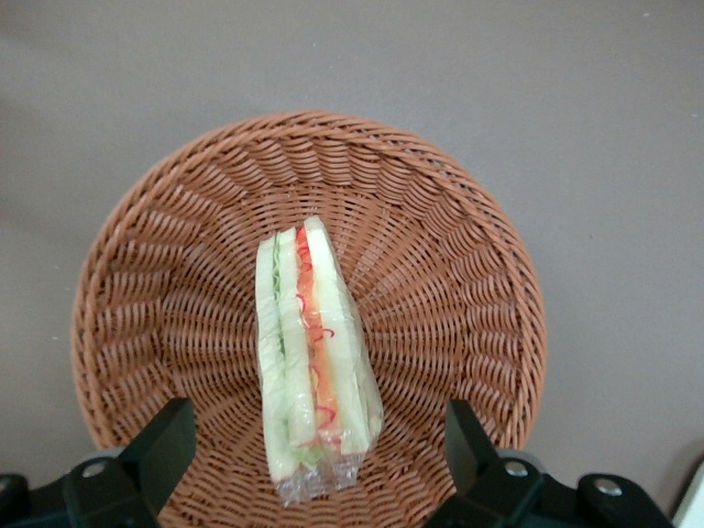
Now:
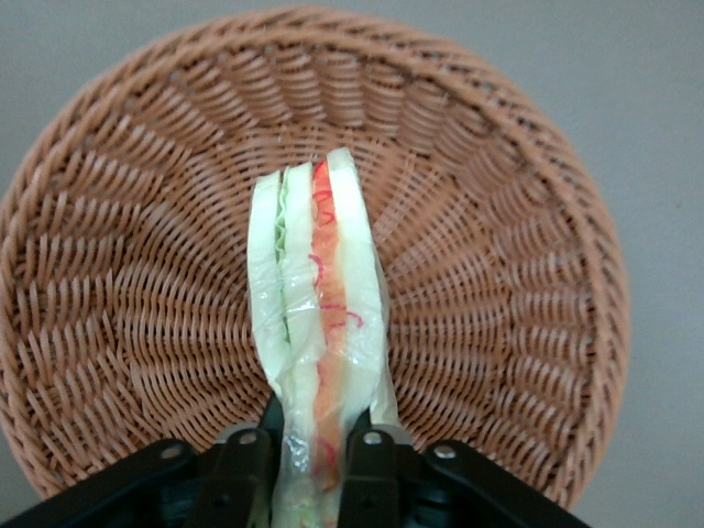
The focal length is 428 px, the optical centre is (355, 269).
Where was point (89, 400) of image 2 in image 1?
[144, 398]
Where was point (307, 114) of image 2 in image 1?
[309, 178]
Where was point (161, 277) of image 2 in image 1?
[198, 301]
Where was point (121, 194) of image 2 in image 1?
[170, 239]
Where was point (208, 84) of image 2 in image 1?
[238, 161]
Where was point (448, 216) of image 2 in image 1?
[416, 250]
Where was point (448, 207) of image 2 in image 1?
[416, 243]
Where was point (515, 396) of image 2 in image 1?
[472, 386]
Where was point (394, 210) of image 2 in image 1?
[375, 247]
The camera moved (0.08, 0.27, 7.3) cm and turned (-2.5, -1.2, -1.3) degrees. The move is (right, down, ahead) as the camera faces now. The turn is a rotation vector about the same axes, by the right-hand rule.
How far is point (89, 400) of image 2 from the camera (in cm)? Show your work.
Match in image 1: (144, 398)
Lens distortion: small
Corrected for the turn = (144, 398) rotated by (2.5, 1.2, 1.3) degrees = (155, 372)
Disparity in x = 155 - 89 = 66 px
Pixels from centre = 155 - 355 = -200 px
Depth = (focal length · move right - pixels from centre · move ahead) / disparity = (428 · 0.08 - (-200) · 7.3) / 66 = (34.24 - (-1460)) / 66 = 1494.24 / 66 = 22.6 cm
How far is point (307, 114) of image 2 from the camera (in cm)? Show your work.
Match in image 1: (309, 178)
Lens distortion: small
Corrected for the turn = (309, 178) rotated by (2.5, 1.2, 1.3) degrees = (320, 158)
Disparity in y = 158 - 114 = 44 px
Pixels from centre = 158 - 269 = -111 px
Depth = (focal length · move down - pixels from centre · move ahead) / disparity = (428 · 0.27 - (-111) · 7.3) / 44 = (115.56 - (-810.3)) / 44 = 925.86 / 44 = 21.0 cm
